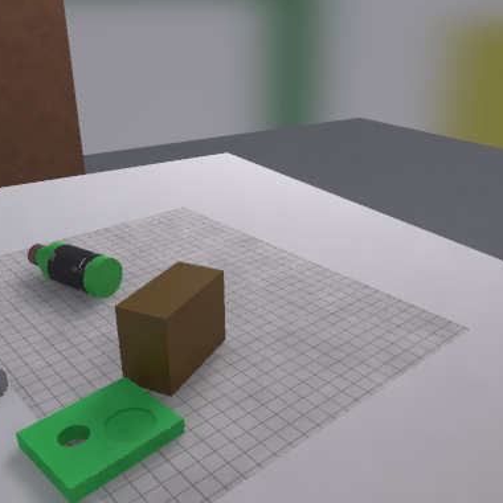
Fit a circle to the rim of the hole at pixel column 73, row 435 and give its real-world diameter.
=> 2.7 centimeters
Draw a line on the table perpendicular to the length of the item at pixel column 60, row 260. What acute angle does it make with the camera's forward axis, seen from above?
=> 34 deg
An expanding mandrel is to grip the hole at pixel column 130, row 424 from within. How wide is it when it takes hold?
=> 4.5 centimeters
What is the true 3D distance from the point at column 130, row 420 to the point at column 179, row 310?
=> 10.7 centimeters
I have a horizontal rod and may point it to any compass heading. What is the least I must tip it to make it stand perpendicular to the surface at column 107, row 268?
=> 1 deg
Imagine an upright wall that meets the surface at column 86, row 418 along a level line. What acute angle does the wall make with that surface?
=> 88 deg
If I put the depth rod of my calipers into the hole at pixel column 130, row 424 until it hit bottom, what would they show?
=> 0.3 centimeters
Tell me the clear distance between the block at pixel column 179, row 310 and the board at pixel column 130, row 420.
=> 0.8 centimeters
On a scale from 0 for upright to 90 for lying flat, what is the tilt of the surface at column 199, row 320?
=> 0 deg
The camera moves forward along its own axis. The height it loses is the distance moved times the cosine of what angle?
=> 66 deg
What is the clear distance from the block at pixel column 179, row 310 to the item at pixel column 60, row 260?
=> 13.1 centimeters
